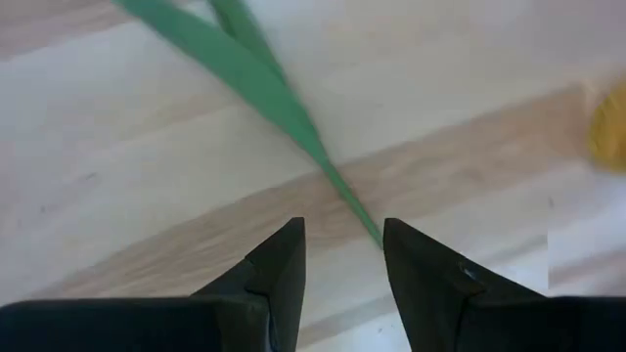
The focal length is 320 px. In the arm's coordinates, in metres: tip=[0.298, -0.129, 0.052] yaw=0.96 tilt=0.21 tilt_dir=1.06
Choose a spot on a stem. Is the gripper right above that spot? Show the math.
Stem: pixel (336, 184)
Spot straight below the gripper: (312, 179)
Gap right in the picture ≈ 0.013 m
Gap up in the picture ≈ -0.004 m
Picture right, in the arm's axes = (cos(yaw), sin(yaw)) = (cos(0.96), sin(0.96)) = (0.574, 0.819)
Picture up, in the arm's axes = (-sin(yaw), cos(yaw)) = (-0.819, 0.574)
Move = gap right * picture right + gap up * picture up = 0.013 * (0.574, 0.819) + (-0.004) * (-0.819, 0.574) = (0.011, 0.008) m
Target = tip + move = (0.298, -0.129) + (0.011, 0.008) = (0.309, -0.121) m
Length of the move = sqrt(0.011^2 + 0.008^2) = 0.014 m
Lined up (within 0.02 m)? 0.014 < 0.02, so yes
